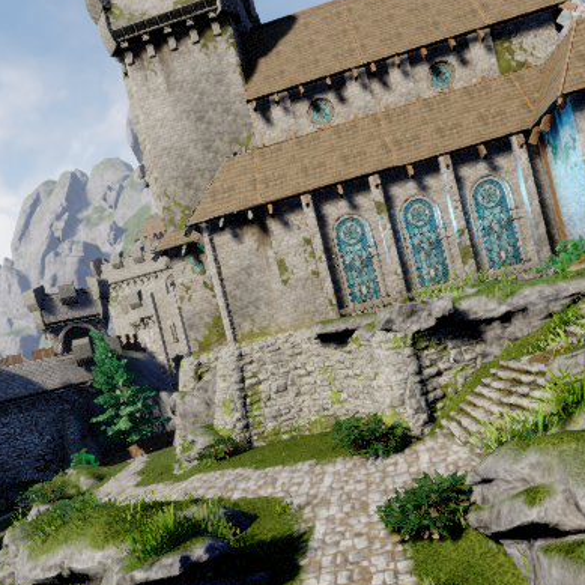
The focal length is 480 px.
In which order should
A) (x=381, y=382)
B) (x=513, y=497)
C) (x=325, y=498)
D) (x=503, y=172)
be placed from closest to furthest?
(x=513, y=497) < (x=325, y=498) < (x=381, y=382) < (x=503, y=172)

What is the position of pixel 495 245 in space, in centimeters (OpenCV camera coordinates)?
(865, -190, 2041)

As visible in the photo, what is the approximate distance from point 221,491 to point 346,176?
13680 millimetres

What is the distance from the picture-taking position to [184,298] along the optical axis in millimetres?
25538

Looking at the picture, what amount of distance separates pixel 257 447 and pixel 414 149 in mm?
14172

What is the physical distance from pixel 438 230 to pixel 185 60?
15885 millimetres

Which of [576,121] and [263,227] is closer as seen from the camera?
[576,121]

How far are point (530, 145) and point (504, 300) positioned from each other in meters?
8.45

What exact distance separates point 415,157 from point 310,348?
918 cm

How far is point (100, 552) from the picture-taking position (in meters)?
9.73

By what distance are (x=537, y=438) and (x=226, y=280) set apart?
16.7 metres

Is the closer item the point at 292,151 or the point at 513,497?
the point at 513,497

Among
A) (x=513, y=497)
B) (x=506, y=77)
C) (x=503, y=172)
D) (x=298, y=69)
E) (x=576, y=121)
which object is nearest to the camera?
(x=513, y=497)

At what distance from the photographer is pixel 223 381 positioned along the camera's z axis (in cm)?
2092

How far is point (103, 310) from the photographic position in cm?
4565

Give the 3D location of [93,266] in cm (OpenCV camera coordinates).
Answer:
(-2578, -301, 6434)

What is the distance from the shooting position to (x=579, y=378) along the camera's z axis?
8.42 meters

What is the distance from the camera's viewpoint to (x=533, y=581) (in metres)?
6.95

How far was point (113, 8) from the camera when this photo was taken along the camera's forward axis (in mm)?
26311

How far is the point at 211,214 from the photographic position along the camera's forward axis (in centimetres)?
2198

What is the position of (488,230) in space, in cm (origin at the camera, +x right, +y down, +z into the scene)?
(833, -254, 2048)

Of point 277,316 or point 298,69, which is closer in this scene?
point 277,316

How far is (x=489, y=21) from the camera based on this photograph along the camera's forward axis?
2335 cm
